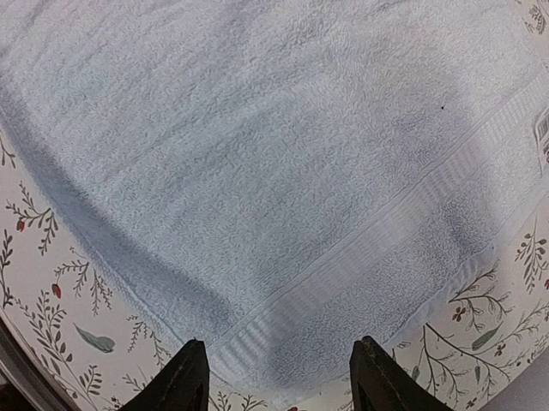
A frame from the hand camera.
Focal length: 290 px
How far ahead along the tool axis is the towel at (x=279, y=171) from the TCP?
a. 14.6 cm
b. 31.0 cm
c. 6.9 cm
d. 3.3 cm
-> c. 6.9 cm
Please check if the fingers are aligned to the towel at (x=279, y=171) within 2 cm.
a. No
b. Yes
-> a. No
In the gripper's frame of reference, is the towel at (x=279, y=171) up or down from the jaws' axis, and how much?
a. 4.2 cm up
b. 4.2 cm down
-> a. 4.2 cm up
